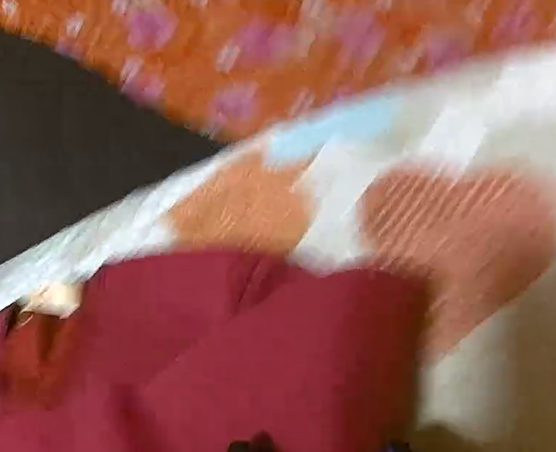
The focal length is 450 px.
From the look of it, the shirt at [177, 408] is 146 millimeters from the camera.
A straight line from the shirt at [177, 408] to pixel [37, 101] would be 272 millimeters long.
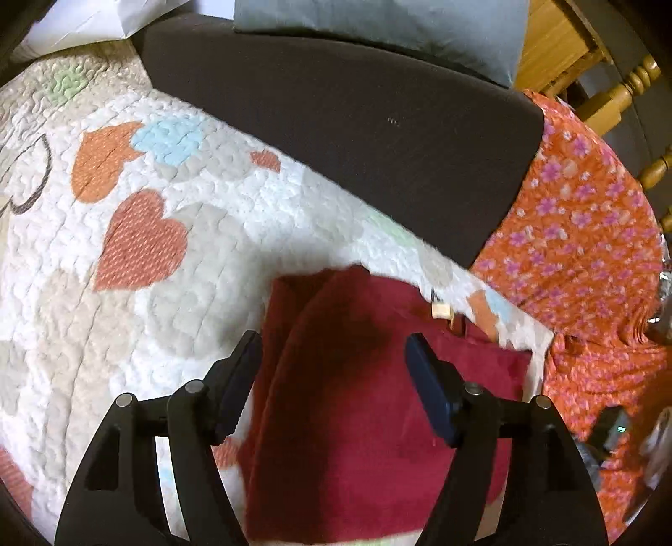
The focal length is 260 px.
From the look of it, the quilt at [125, 251] is 168 millimeters from the camera.
A straight line from the quilt at [125, 251] to pixel [384, 226] would be 295 millimeters long.
